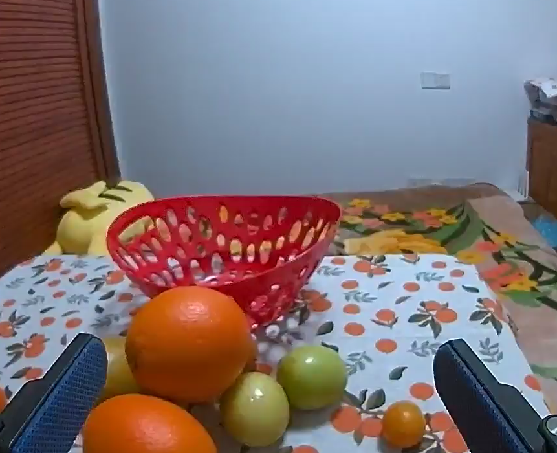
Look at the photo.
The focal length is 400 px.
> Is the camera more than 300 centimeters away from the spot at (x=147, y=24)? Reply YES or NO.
NO
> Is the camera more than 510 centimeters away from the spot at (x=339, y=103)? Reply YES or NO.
NO
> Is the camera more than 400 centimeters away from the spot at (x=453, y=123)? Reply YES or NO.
NO
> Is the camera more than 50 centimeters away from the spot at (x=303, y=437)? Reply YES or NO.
NO
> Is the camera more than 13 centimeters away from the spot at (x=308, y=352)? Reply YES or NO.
YES
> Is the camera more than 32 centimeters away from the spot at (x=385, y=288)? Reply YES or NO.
YES
